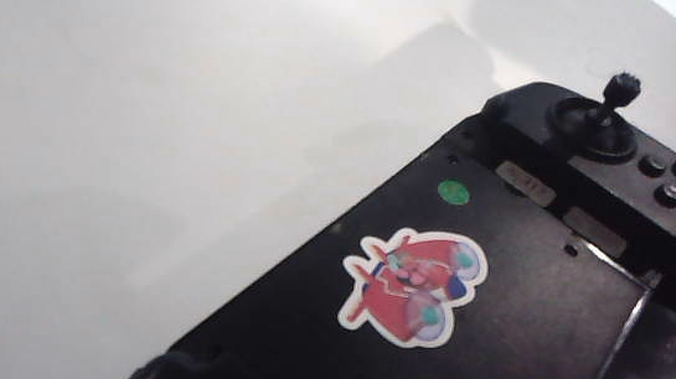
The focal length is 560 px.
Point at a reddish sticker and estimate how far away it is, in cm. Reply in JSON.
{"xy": [416, 276], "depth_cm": 15.8}
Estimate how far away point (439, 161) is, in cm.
18.7
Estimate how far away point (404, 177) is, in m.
0.180
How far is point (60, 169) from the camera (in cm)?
17.9
